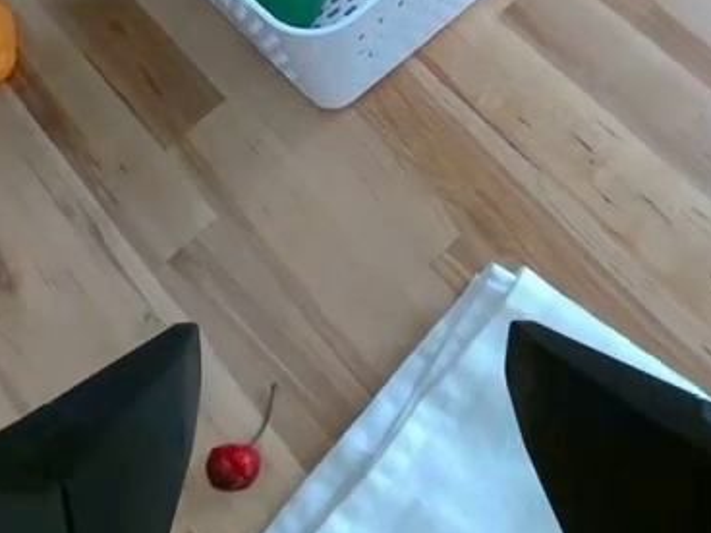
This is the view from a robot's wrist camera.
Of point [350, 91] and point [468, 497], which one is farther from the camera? point [350, 91]
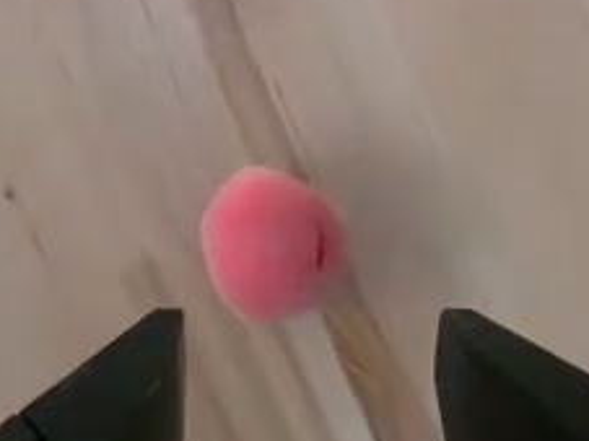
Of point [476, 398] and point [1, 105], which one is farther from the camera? point [1, 105]
